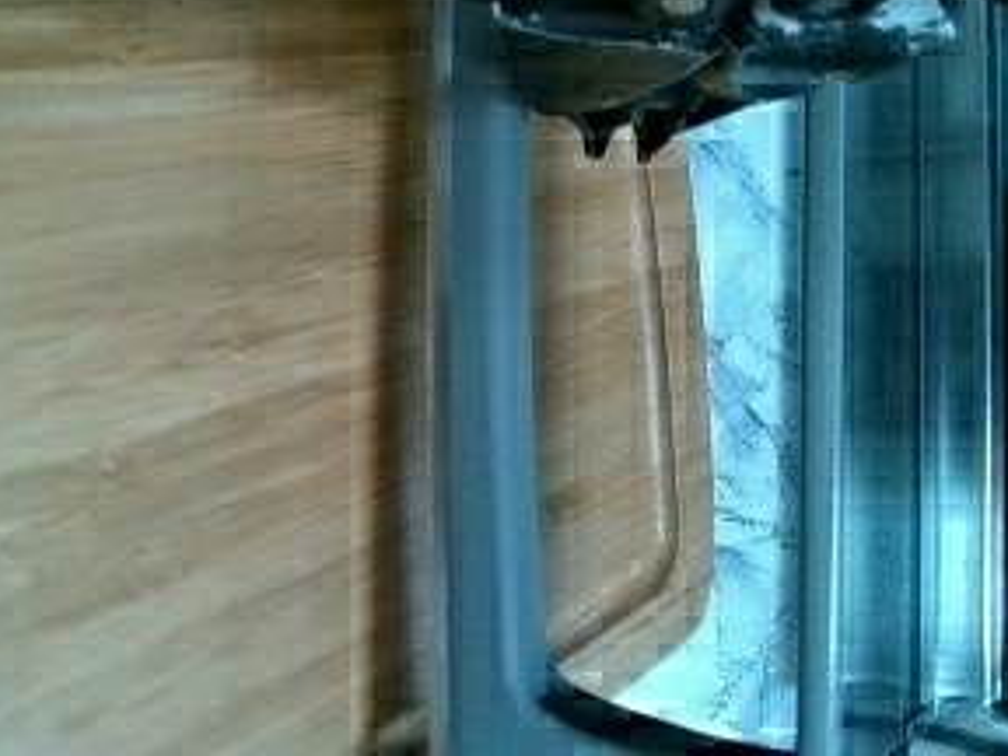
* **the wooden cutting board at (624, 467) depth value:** 23.1 centimeters
